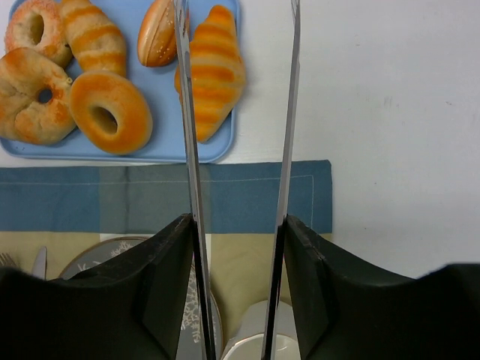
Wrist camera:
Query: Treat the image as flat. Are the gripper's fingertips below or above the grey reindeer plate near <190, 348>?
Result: above
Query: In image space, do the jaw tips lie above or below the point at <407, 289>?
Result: above
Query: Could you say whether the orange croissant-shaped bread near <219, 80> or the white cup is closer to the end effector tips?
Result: the white cup
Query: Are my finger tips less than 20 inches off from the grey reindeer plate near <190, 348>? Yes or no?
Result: yes
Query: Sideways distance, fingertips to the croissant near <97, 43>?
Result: 6.4 inches to the left
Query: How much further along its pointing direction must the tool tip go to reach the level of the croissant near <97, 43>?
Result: 10.0 inches
